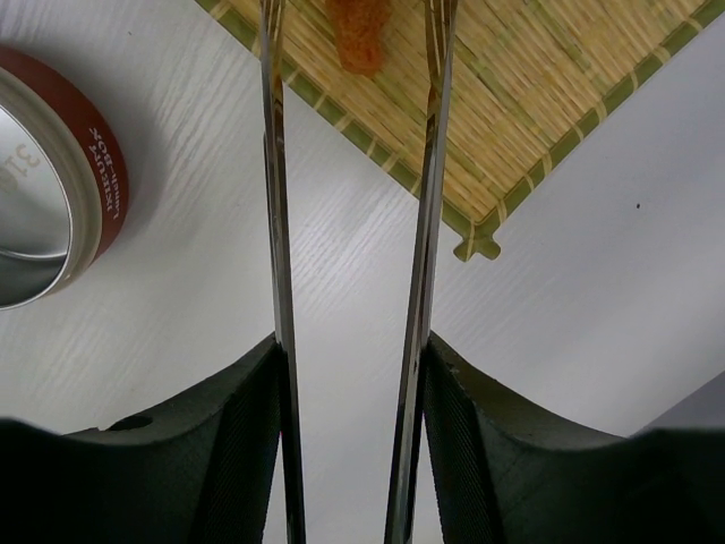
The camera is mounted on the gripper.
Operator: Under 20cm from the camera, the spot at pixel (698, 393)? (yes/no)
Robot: no
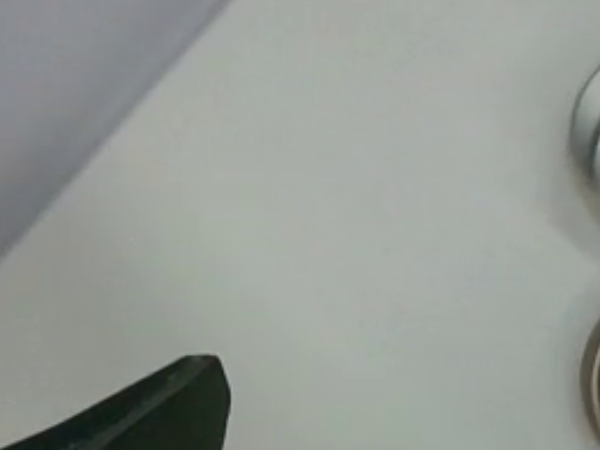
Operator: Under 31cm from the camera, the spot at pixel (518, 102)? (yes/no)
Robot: no
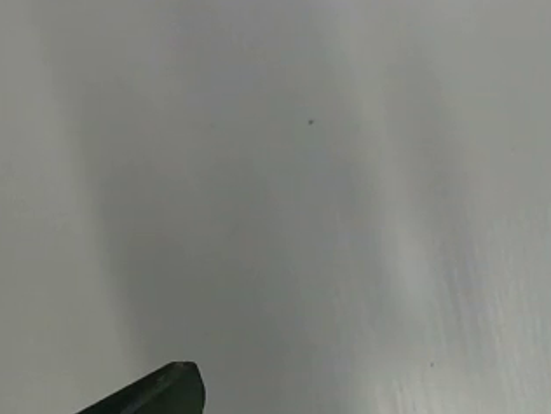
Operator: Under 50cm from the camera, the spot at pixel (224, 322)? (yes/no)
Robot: yes
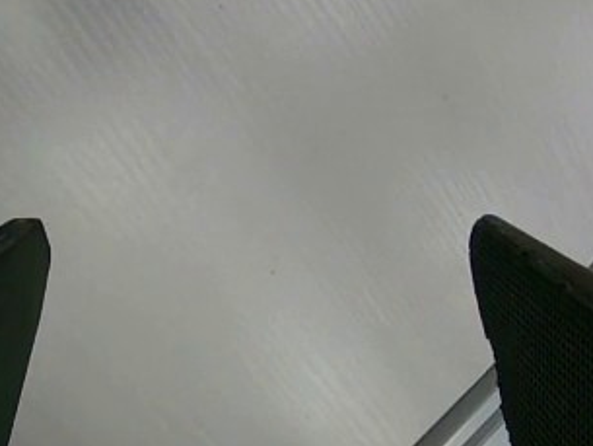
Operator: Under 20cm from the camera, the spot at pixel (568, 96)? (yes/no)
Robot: no
